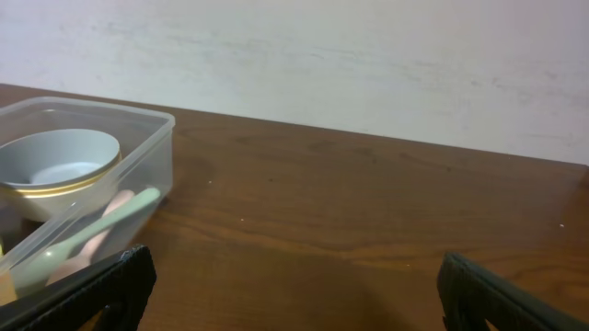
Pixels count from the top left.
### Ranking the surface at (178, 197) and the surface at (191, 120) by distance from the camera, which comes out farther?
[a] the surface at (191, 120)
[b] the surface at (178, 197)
a

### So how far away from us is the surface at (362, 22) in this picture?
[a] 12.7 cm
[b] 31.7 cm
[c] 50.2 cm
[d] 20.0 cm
c

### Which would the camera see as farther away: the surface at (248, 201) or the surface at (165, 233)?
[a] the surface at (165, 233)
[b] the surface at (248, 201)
b

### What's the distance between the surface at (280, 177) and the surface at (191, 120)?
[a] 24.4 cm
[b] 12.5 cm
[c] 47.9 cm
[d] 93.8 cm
a

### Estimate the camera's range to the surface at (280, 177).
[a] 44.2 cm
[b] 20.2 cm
a

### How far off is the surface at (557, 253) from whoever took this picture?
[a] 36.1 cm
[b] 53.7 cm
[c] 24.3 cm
a

